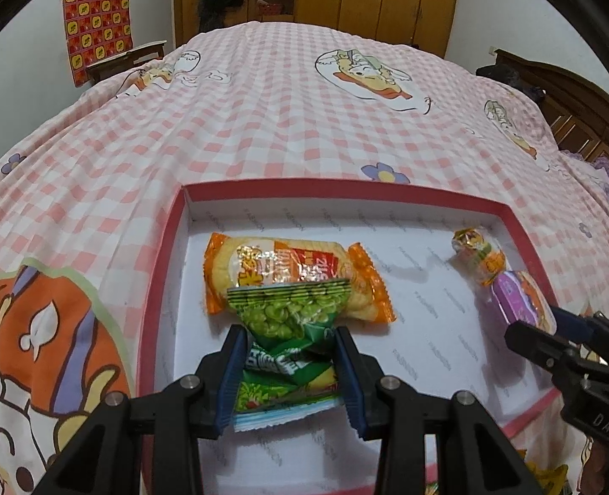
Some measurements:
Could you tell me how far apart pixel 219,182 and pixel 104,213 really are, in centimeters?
About 10.9 centimeters, straight-line.
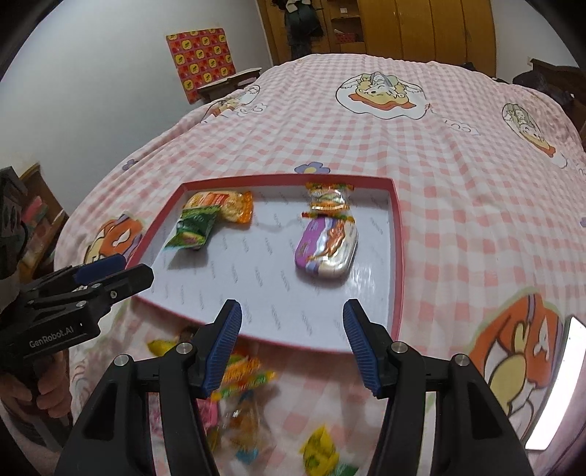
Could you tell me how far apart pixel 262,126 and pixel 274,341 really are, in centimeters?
About 44.6 centimeters, straight-line.
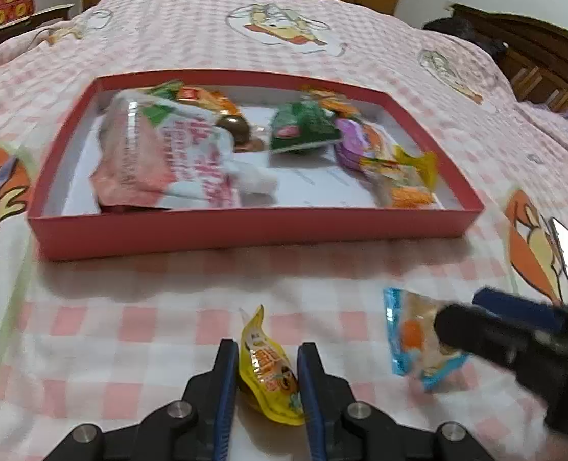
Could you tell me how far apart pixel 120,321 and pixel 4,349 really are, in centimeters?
About 6.3 centimeters, straight-line.
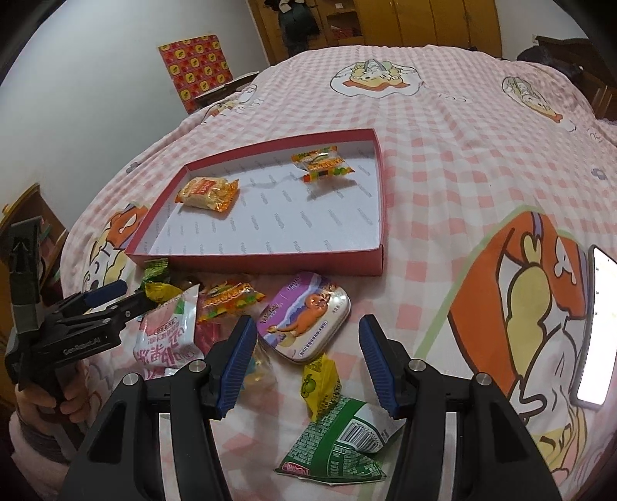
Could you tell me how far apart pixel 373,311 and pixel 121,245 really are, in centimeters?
About 35.6 centimeters, straight-line.
